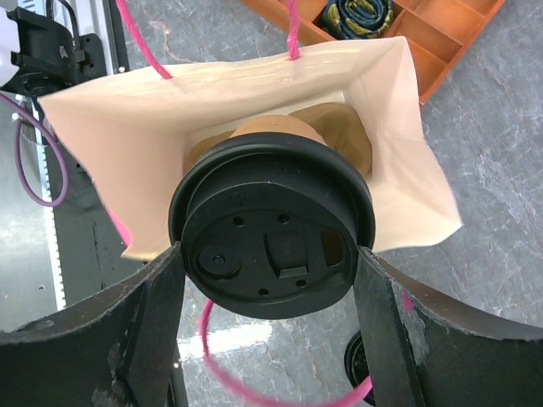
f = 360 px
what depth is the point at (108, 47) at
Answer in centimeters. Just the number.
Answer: 52.4
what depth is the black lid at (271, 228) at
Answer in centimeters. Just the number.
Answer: 13.8
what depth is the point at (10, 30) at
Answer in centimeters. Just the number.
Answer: 36.0
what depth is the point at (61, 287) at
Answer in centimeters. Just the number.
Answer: 48.8
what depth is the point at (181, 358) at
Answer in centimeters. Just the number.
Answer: 46.4
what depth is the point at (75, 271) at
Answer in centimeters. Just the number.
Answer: 48.8
